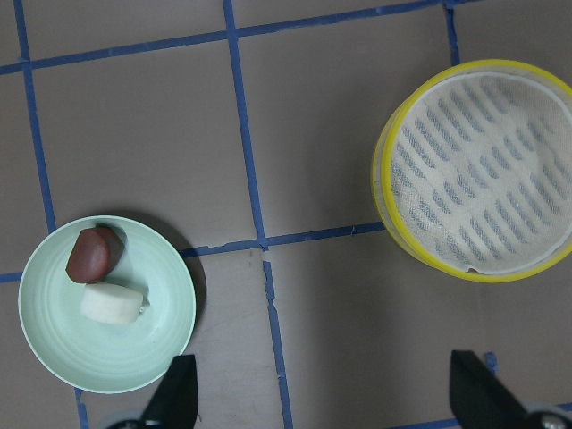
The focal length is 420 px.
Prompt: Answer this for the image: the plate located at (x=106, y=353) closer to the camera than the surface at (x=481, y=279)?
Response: No.

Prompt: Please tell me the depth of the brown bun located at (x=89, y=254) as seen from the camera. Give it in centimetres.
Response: 45.8 cm.

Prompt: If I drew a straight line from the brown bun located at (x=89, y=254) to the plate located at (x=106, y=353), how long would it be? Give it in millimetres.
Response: 128 mm.

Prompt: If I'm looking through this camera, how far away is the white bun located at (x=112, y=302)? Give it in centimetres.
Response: 46.2 cm.

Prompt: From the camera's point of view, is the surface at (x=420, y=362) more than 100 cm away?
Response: No.

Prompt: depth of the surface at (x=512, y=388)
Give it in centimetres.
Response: 50.1 cm.

